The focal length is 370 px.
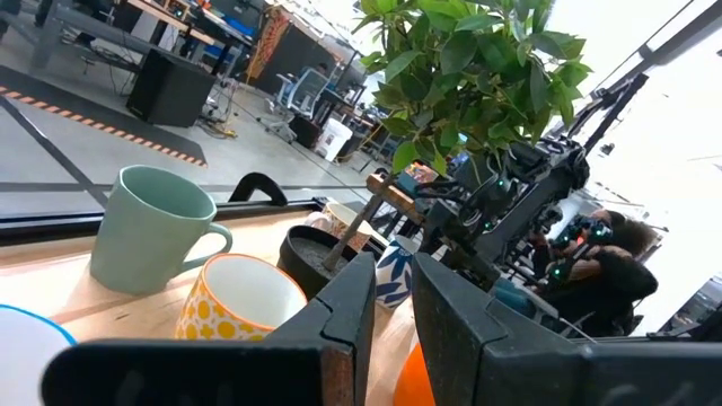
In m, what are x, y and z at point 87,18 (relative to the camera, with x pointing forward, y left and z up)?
(2.889, 2.210, 1.499)

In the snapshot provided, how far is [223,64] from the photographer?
4040 millimetres

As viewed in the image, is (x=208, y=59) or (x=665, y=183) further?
(x=208, y=59)

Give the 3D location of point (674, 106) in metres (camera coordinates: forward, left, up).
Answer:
(3.382, -2.905, 0.932)

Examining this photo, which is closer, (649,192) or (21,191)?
(21,191)

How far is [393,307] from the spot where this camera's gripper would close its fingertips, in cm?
53.2

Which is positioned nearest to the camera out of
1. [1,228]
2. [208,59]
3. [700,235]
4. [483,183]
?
[1,228]

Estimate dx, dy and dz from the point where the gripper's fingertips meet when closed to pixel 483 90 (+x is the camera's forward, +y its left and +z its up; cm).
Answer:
(21.2, -9.5, 12.1)

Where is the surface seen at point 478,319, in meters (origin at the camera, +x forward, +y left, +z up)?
(0.066, -0.021, -0.021)

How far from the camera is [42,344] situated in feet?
0.517

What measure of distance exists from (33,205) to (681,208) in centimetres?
477.7

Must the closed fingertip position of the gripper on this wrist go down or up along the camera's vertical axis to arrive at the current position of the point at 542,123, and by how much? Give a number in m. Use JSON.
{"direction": "up", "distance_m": 0.094}

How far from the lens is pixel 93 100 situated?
2850mm

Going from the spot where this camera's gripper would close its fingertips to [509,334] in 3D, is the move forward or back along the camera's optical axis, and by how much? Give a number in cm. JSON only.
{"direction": "back", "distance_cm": 4.9}

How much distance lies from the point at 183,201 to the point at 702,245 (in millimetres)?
4308

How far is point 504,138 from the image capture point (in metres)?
0.353

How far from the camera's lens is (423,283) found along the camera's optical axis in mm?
88

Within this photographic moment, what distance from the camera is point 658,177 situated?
3514mm

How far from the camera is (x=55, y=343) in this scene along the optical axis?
0.160 m

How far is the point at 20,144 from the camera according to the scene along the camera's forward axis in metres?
1.898

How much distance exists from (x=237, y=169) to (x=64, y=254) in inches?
121.06

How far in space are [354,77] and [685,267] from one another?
4.117 metres

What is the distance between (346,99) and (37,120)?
348.4cm

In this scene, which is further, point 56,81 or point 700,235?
point 700,235

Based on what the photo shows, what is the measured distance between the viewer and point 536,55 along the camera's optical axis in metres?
0.313

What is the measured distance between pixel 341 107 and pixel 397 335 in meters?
4.827

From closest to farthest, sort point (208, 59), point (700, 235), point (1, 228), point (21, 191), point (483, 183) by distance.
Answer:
1. point (1, 228)
2. point (483, 183)
3. point (21, 191)
4. point (700, 235)
5. point (208, 59)
